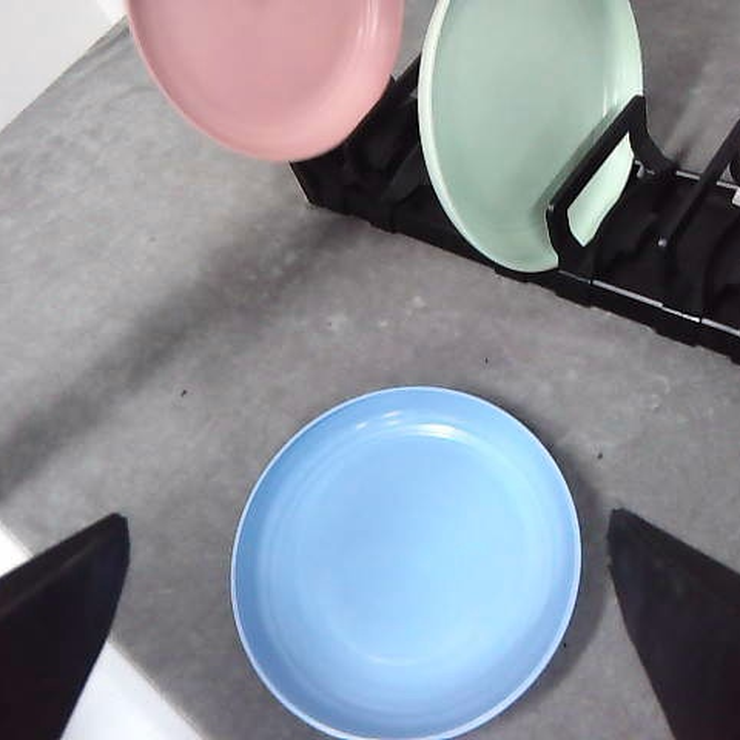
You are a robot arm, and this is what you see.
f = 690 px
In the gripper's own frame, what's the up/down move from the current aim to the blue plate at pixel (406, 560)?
Jog 0.174 meters down.
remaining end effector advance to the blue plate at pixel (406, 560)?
Something like 0.226 meters.
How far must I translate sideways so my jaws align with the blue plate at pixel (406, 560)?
Roughly 0.021 meters to the right for the blue plate at pixel (406, 560).
